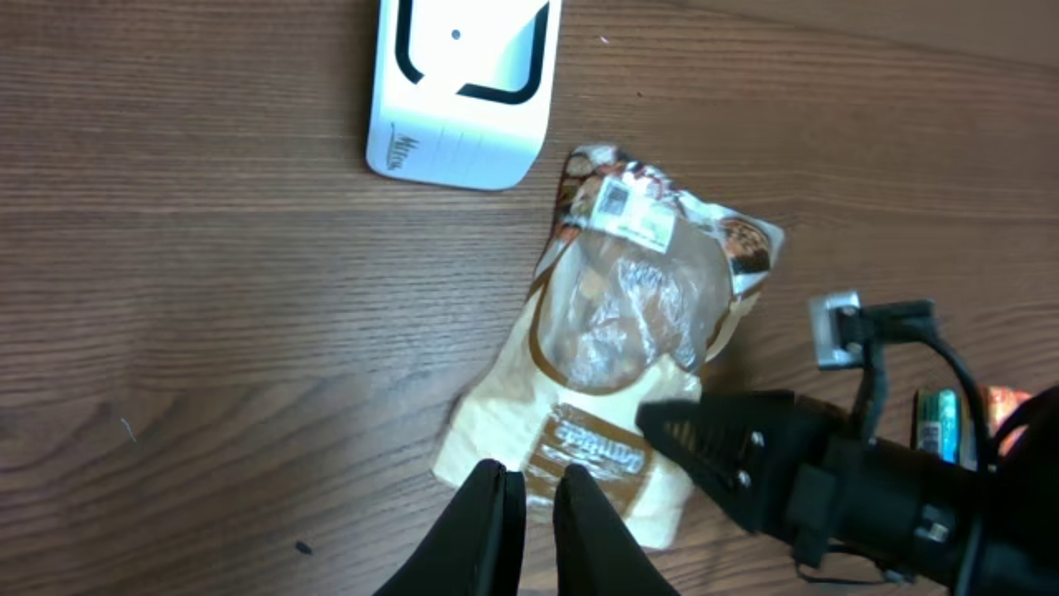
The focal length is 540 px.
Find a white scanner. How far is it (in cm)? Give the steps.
Position in the image: (465, 52)
Opposite edges: (375, 81), (549, 97)
Size in pixels = sqrt((549 - 375)**2 + (97 - 81)**2) = 175 px
Actual size ~ 8.6 cm
Depth = focal length * actual size / size in pixels = 540 * 8.6 / 175 = 26.5 cm
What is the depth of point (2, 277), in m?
0.240
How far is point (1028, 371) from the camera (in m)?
0.489
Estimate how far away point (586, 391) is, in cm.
30.5
